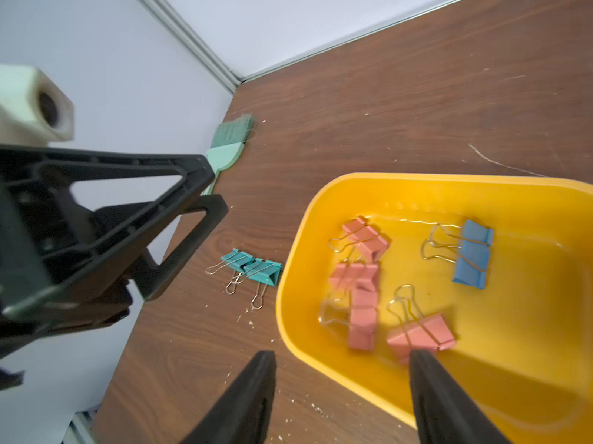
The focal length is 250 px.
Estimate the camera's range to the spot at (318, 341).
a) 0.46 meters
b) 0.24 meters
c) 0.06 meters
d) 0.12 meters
b) 0.24 meters
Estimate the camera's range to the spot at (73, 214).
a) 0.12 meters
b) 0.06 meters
a) 0.12 meters
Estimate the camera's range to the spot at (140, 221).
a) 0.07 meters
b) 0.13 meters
b) 0.13 meters
